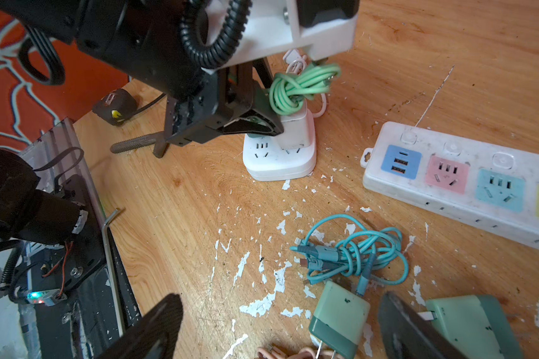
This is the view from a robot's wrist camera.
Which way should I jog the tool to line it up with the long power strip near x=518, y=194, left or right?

Right, judging by the image.

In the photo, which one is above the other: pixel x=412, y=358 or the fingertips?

In the photo, the fingertips are above pixel x=412, y=358.

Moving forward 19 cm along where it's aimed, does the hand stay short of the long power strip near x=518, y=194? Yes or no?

No.

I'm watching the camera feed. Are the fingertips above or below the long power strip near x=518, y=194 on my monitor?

The fingertips appear below the long power strip near x=518, y=194 in the picture.

